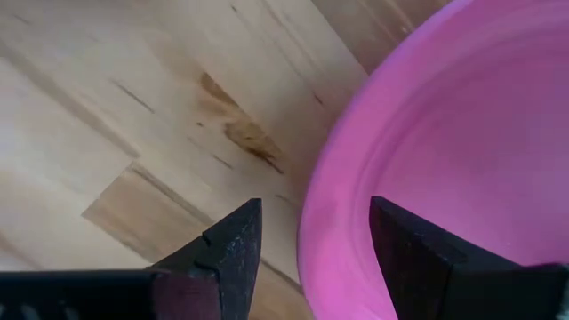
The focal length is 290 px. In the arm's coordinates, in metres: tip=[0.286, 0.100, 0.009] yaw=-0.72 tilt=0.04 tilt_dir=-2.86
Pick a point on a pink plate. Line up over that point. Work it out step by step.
Pink plate: at (449, 142)
Where the gripper would land: (317, 209)
Offset right in the picture ~ 0.055 m
Offset up in the picture ~ 0.020 m
Picture right, in the arm's axes = (cos(yaw), sin(yaw)) = (cos(-0.72), sin(-0.72)) = (0.752, -0.659)
Picture up, in the arm's axes = (-sin(yaw), cos(yaw)) = (0.659, 0.752)
Move = offset right * picture right + offset up * picture up = 0.055 * (0.752, -0.659) + 0.020 * (0.659, 0.752) = (0.055, -0.021) m
Target = tip + move = (0.286, 0.100) + (0.055, -0.021) = (0.341, 0.079) m
Length of the move = sqrt(0.055**2 + (-0.021)**2) = 0.059 m
Lined up before the move (within 0.02 m)? 0.059 >= 0.02, so no
